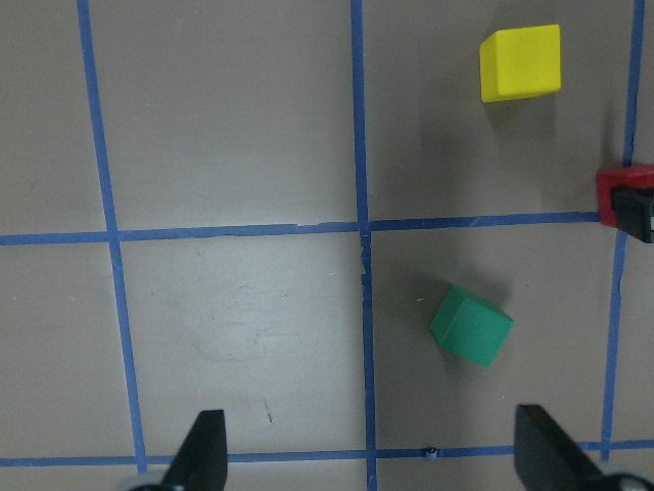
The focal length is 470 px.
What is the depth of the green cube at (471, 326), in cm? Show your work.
Real size ≈ 6.3 cm
Opposite edges: (438, 310), (503, 343)
Size in pixels = sqrt((503 - 438)^2 + (343 - 310)^2) = 73 px
Distance = focal length * real size / size in pixels = 470 * 6.3 / 73 = 40.6 cm
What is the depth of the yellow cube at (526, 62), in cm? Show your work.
Real size ≈ 6.2 cm
Opposite edges: (480, 67), (560, 59)
Size in pixels = sqrt((560 - 480)^2 + (67 - 59)^2) = 80 px
Distance = focal length * real size / size in pixels = 470 * 6.2 / 80 = 36.4 cm
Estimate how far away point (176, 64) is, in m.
0.422
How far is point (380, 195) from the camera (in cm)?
44.1
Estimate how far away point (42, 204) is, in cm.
44.7
